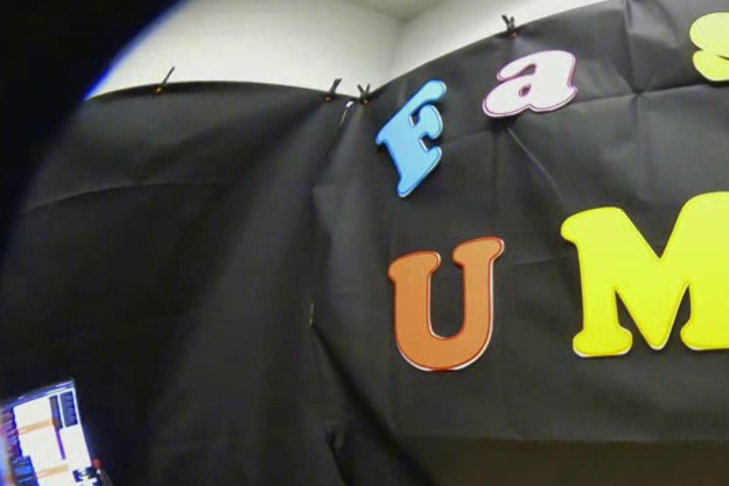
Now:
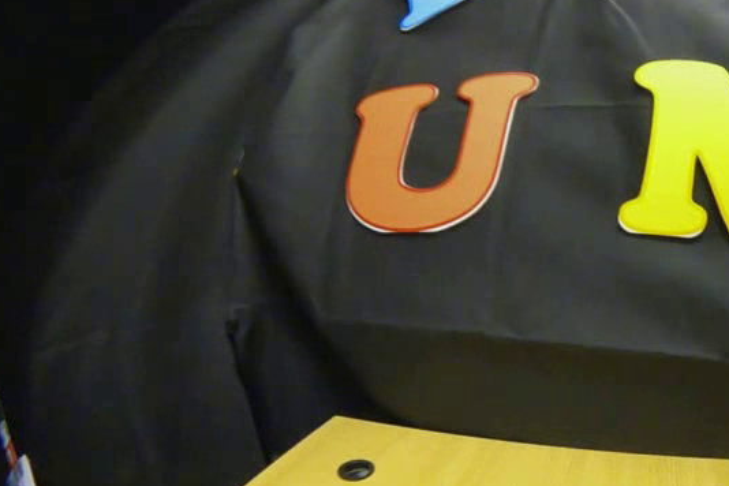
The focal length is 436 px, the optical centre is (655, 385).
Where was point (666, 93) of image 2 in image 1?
[585, 243]
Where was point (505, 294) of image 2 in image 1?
[510, 409]
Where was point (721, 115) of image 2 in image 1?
[625, 252]
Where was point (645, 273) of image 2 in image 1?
[597, 385]
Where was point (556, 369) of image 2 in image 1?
[552, 457]
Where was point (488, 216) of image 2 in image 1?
[491, 353]
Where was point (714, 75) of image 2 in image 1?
[615, 218]
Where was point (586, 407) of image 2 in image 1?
[577, 482]
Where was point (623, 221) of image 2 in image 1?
[576, 349]
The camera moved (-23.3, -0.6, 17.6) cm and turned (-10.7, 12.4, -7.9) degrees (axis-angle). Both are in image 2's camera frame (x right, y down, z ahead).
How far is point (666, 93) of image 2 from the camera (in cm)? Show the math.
Match in image 1: (585, 243)
Lens distortion: too large to triangulate
Depth by eye ≈ 44.7 cm
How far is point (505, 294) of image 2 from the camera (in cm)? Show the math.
Match in image 1: (510, 409)
Lens distortion: too large to triangulate
Depth by eye ≈ 51.4 cm
